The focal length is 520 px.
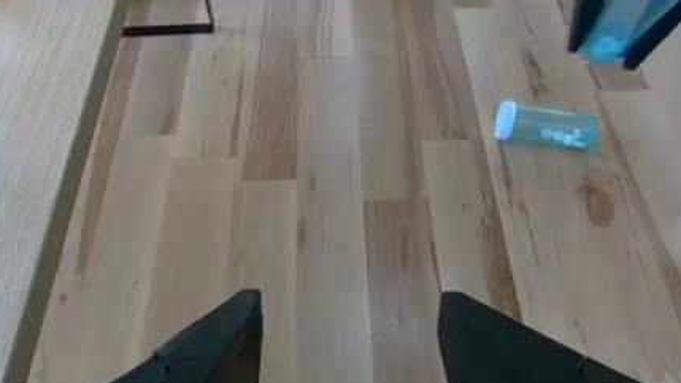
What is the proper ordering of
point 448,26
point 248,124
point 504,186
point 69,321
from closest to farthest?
point 69,321
point 504,186
point 248,124
point 448,26

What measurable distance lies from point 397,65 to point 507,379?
0.36 meters

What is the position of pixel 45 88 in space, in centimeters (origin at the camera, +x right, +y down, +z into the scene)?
(-11.8, -4.1, 20.2)

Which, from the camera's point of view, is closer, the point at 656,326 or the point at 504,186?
the point at 656,326

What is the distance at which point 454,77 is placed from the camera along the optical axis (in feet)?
1.34

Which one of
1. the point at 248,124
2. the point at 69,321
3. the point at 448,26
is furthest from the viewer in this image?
the point at 448,26

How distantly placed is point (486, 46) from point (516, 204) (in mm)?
149

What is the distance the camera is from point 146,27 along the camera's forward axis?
1.453ft

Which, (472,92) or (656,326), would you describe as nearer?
(656,326)

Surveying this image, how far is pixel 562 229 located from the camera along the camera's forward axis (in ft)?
1.09

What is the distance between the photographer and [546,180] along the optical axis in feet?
1.17

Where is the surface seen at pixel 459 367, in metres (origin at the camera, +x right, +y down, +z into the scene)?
(0.022, 0.033, 0.094)

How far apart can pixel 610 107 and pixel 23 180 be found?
0.38 metres

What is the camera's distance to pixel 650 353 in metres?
0.29

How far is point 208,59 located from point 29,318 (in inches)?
12.12

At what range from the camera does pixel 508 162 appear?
36.3 centimetres

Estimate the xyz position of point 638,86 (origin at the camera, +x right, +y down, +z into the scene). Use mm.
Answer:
(224, -78, 402)

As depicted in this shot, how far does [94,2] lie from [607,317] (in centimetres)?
31.8

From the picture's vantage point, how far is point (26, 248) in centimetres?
16.2

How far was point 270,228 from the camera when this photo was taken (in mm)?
334

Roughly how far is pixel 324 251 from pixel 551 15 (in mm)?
290

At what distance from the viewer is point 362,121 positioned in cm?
38.4
